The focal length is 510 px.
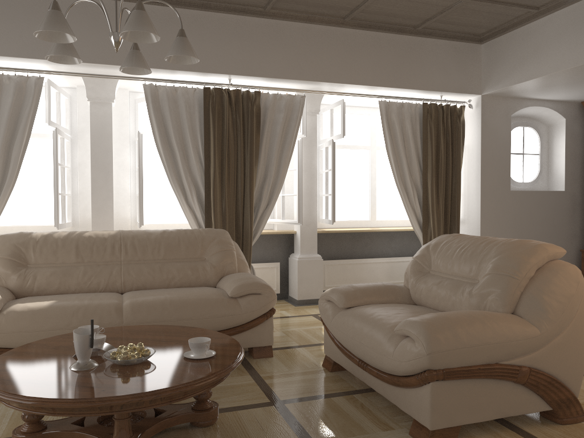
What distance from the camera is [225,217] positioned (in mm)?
4760

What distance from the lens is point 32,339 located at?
10.2ft

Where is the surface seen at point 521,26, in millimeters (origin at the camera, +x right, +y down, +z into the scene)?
(2277, -1910, 5018)

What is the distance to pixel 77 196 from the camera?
522 centimetres

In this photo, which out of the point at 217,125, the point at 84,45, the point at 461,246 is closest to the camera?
the point at 461,246

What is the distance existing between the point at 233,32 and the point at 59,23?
2.80m

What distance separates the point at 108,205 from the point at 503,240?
3.58m

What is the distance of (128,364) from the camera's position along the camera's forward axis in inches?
86.9

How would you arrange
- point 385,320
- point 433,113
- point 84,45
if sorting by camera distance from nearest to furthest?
point 385,320
point 84,45
point 433,113

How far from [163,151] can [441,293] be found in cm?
287

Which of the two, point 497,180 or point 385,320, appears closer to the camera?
point 385,320

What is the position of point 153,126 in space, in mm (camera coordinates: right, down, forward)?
(-1277, -847, 4649)

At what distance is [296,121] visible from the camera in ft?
16.6

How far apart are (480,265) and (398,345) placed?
74cm

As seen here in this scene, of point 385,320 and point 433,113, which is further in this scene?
point 433,113

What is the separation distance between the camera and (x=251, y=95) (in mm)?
4869

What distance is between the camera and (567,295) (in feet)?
8.32

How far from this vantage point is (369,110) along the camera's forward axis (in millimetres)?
6278

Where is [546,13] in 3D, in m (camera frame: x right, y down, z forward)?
(2.35, -1.90, 4.67)

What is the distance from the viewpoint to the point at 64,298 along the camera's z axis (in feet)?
11.0

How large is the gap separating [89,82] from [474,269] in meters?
3.82

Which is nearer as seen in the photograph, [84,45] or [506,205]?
[84,45]

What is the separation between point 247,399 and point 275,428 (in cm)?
40
